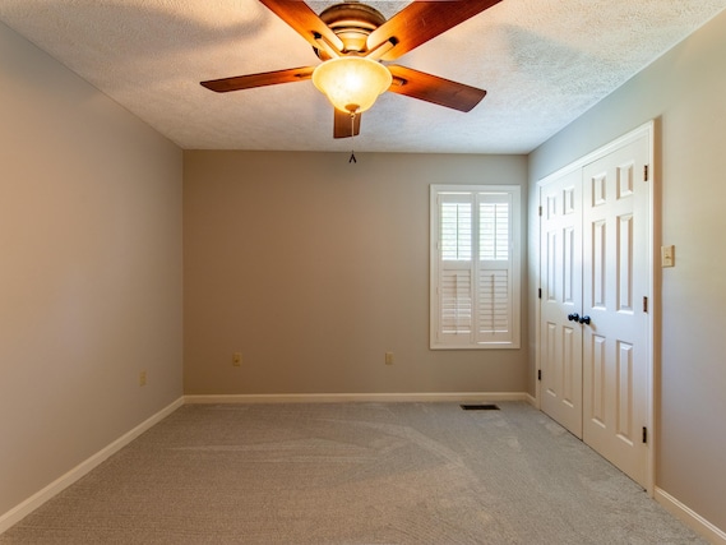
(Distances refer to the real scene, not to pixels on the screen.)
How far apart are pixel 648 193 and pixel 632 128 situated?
0.47 m

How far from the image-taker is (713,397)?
1.82 m

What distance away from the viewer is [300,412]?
3.56 m

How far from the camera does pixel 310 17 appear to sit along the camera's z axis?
4.47 feet

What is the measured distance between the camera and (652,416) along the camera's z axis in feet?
7.21

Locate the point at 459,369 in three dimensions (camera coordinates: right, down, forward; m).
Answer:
(0.97, 0.96, 3.89)

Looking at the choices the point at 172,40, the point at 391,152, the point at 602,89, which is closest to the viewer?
the point at 172,40

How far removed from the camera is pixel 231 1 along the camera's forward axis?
180 centimetres

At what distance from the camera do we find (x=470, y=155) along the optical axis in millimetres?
3890

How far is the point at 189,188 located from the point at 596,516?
13.2 feet

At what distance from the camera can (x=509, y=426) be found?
3192mm

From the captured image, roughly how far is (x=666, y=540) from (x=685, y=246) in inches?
56.6

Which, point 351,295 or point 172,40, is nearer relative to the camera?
point 172,40

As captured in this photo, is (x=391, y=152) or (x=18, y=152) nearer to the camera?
(x=18, y=152)

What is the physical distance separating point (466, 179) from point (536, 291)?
1.28 m

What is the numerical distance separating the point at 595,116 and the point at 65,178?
3.48 meters

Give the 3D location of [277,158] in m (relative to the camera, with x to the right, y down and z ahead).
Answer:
(-0.83, -1.11, 3.88)

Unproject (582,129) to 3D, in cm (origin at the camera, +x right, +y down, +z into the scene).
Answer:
(166, -108, 292)

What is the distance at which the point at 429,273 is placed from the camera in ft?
12.8

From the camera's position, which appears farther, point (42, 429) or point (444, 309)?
point (444, 309)

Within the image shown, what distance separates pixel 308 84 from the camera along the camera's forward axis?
2.56 m

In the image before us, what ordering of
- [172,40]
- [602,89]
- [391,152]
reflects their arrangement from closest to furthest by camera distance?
[172,40], [602,89], [391,152]

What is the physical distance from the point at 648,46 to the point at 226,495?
11.1 feet
